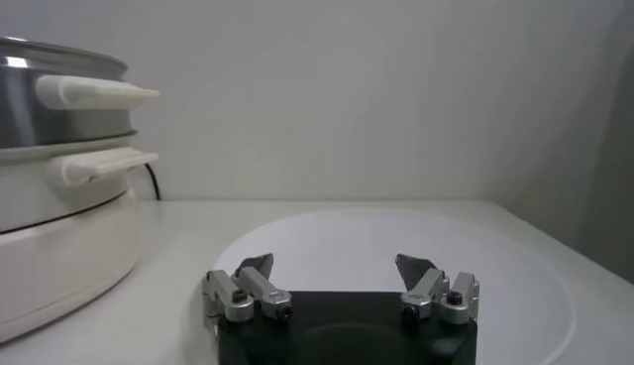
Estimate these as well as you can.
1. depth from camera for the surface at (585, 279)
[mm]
~339 mm
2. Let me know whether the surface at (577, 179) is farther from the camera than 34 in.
nope
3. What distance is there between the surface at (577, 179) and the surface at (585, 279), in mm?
~355 mm
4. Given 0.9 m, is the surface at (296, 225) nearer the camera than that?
yep
